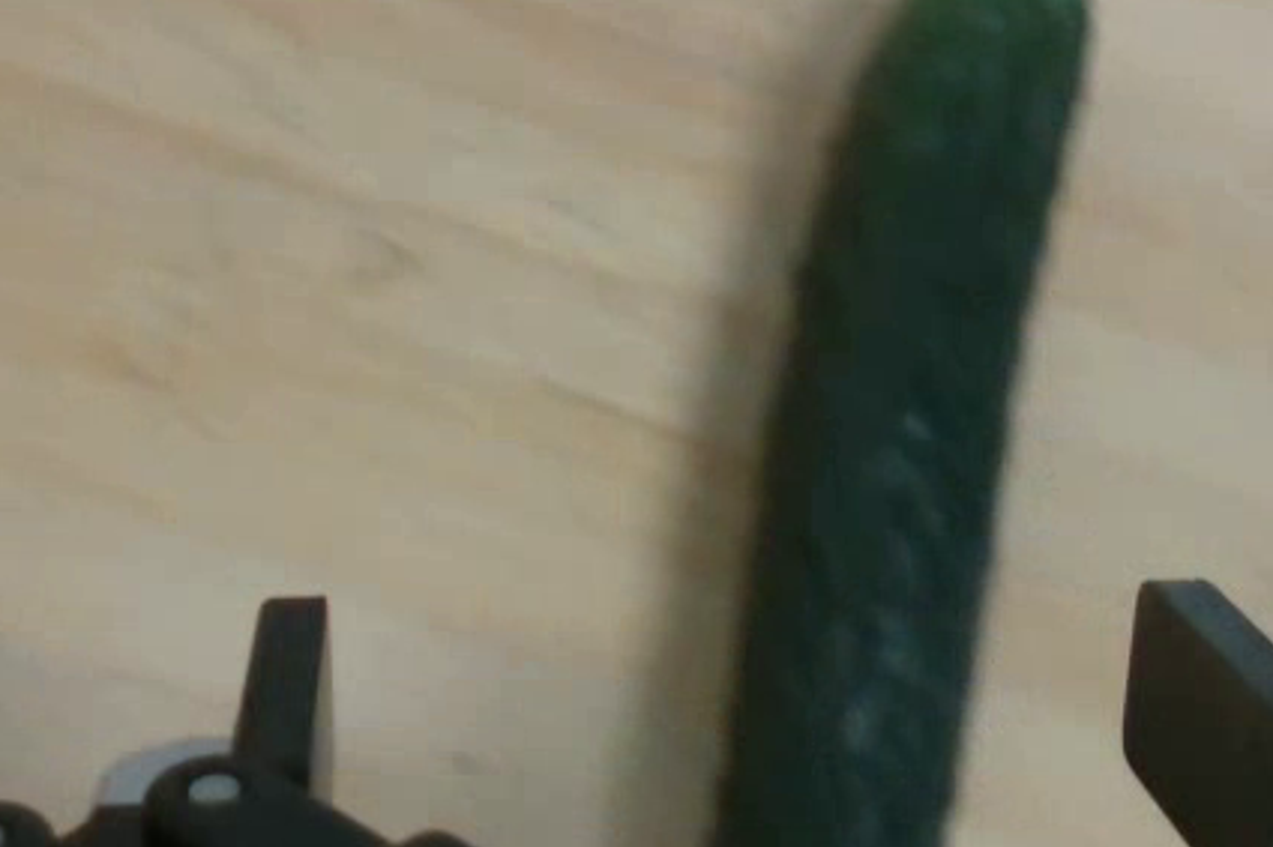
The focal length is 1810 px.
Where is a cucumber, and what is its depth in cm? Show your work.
Pixel: (930, 222)
Edges: (781, 392), (1005, 432)
Apparent span = sqrt((1005 - 781)^2 + (432 - 392)^2) = 228 px
Physical span ≈ 3.7 cm
Depth = focal length * physical span / apparent span = 1810 * 3.7 / 228 = 29.4 cm
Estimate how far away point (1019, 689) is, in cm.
30.5
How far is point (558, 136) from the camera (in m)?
0.330
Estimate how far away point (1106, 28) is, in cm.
34.9
